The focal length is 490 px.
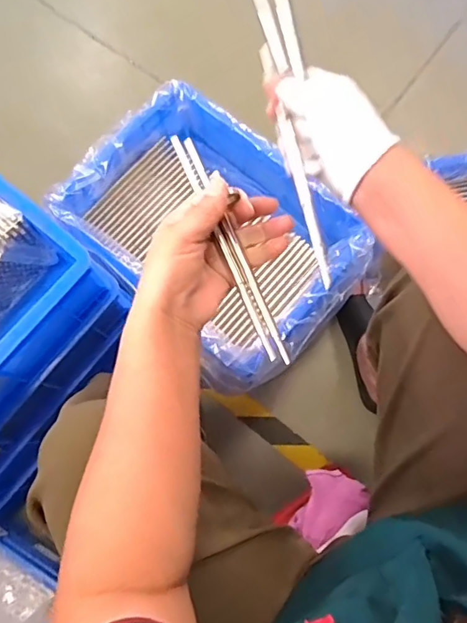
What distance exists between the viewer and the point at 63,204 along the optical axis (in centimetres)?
73.7

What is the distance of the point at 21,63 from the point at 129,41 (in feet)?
0.820

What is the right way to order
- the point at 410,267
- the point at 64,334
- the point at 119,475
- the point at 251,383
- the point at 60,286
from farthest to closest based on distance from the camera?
the point at 251,383 > the point at 64,334 > the point at 60,286 > the point at 410,267 > the point at 119,475

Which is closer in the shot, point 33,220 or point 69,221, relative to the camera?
point 33,220

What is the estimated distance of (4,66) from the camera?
40.20 inches

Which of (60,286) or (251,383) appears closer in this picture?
(60,286)

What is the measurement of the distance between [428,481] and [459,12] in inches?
41.97

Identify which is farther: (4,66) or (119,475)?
(4,66)

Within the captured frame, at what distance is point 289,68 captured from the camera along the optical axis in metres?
0.397

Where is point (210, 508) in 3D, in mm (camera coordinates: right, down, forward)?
(-20, 169, 419)

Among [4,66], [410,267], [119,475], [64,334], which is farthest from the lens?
[4,66]

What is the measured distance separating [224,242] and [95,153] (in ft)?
1.465

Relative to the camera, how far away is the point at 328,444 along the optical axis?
868mm

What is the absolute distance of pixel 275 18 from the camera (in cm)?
38.7

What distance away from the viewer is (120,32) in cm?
111.9

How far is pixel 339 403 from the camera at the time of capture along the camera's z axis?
88.1 centimetres

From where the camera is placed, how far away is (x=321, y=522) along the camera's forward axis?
59.4 cm

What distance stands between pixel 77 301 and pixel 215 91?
2.593ft

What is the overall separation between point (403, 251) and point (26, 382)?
448 millimetres

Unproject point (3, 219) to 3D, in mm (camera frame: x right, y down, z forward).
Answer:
(-247, -99, 523)

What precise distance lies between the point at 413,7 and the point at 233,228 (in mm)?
1016

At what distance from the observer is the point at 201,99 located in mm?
780

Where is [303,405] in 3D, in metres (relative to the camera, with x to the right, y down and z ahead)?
(0.125, 0.169, 0.873)
